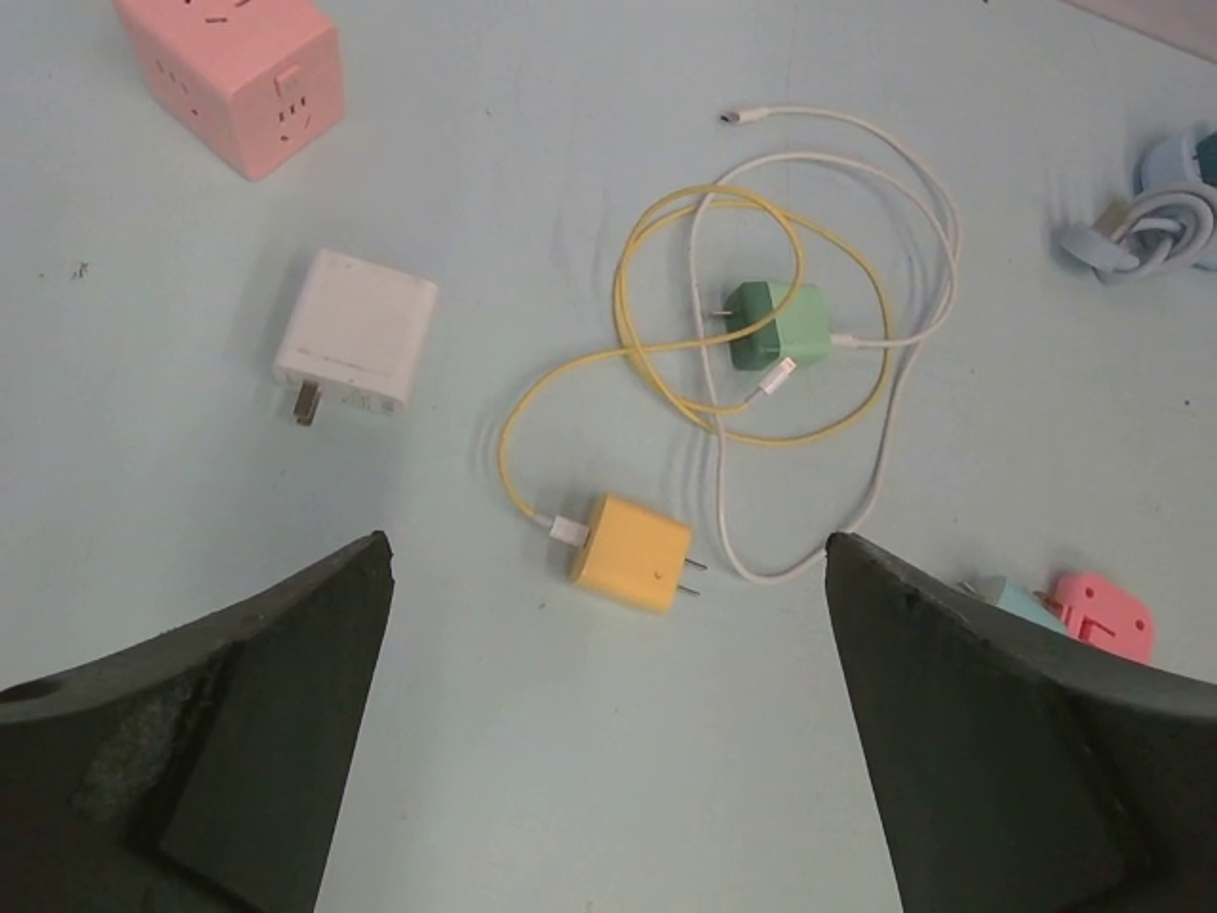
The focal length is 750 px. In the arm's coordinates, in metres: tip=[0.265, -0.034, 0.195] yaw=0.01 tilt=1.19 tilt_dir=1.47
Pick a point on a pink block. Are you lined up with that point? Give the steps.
Pink block: at (248, 71)
Where the gripper would land, going straight down: (496, 622)
Gap right in the image ≈ -0.113 m
Gap up in the image ≈ 0.203 m
Image right, in the arm's axes = (cos(yaw), sin(yaw)) = (cos(0.01), sin(0.01)) = (1.000, 0.010)
Image up, in the arm's axes = (-sin(yaw), cos(yaw)) = (-0.010, 1.000)
Move = gap right * image right + gap up * image up = -0.113 * (1.000, 0.010) + 0.203 * (-0.010, 1.000) = (-0.115, 0.202) m
New position = tip + move = (0.265, -0.034) + (-0.115, 0.202) = (0.150, 0.168) m
Length of the move = sqrt((-0.115)^2 + 0.202^2) = 0.232 m
Lined up (within 0.02 m)? 0.232 >= 0.02, so no
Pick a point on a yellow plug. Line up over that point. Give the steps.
Yellow plug: at (632, 560)
Where the gripper would land, going straight down: (496, 622)
Gap right in the image ≈ 0.053 m
Gap up in the image ≈ 0.024 m
Image right, in the arm's axes = (cos(yaw), sin(yaw)) = (cos(0.01), sin(0.01)) = (1.000, 0.010)
Image up, in the arm's axes = (-sin(yaw), cos(yaw)) = (-0.010, 1.000)
Move = gap right * image right + gap up * image up = 0.053 * (1.000, 0.010) + 0.024 * (-0.010, 1.000) = (0.053, 0.025) m
New position = tip + move = (0.265, -0.034) + (0.053, 0.025) = (0.318, -0.009) m
Length of the move = sqrt(0.053^2 + 0.025^2) = 0.059 m
Lined up to begin with (within 0.02 m)? 0.059 >= 0.02, so no
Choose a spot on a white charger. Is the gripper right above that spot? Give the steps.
White charger: at (362, 318)
Where the gripper would land, going straight down: (496, 622)
Gap right in the image ≈ -0.064 m
Gap up in the image ≈ 0.119 m
Image right, in the arm's axes = (cos(yaw), sin(yaw)) = (cos(0.01), sin(0.01)) = (1.000, 0.010)
Image up, in the arm's axes = (-sin(yaw), cos(yaw)) = (-0.010, 1.000)
Move = gap right * image right + gap up * image up = -0.064 * (1.000, 0.010) + 0.119 * (-0.010, 1.000) = (-0.065, 0.118) m
New position = tip + move = (0.265, -0.034) + (-0.065, 0.118) = (0.200, 0.084) m
Length of the move = sqrt((-0.065)^2 + 0.118^2) = 0.135 m
Lined up (within 0.02 m)? 0.135 >= 0.02, so no
